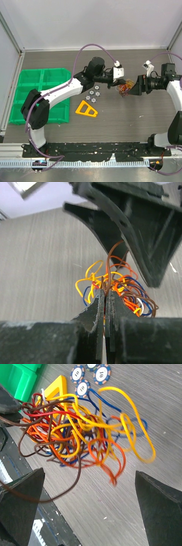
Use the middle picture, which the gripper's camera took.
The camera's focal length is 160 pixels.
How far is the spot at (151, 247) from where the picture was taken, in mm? ~149 mm
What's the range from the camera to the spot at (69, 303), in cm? ~40.4 cm
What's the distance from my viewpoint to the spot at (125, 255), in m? ~0.249 m
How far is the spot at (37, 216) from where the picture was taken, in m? ~0.590 m
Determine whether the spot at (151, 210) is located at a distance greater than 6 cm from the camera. yep
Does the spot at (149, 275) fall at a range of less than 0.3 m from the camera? yep
